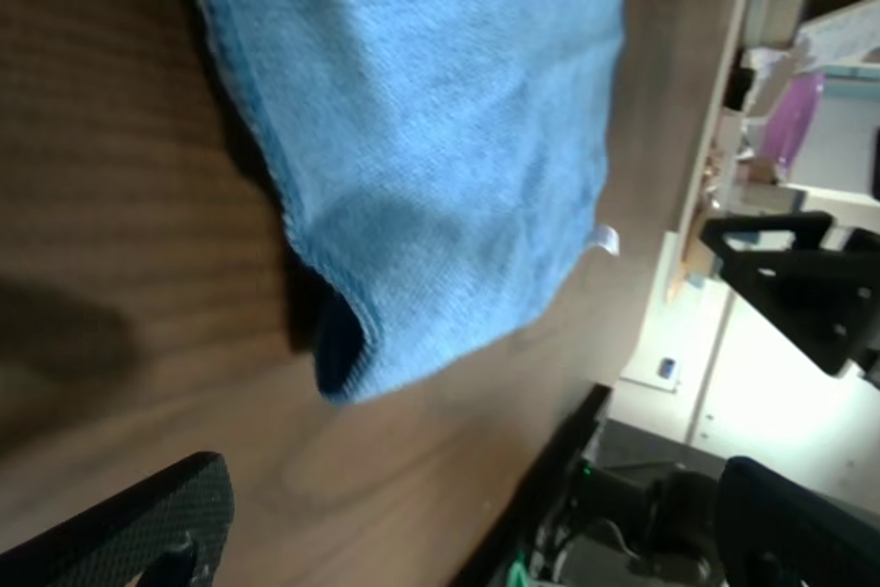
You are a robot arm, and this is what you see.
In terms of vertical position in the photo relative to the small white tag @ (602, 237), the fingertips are further down.
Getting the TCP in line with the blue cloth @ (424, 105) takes 0.5 in left and 2.1 in up.
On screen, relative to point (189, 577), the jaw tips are higher.
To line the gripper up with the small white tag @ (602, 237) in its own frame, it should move 3.8 in right and 2.3 in down.
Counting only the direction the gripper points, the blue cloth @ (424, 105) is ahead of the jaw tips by 4.0 in.
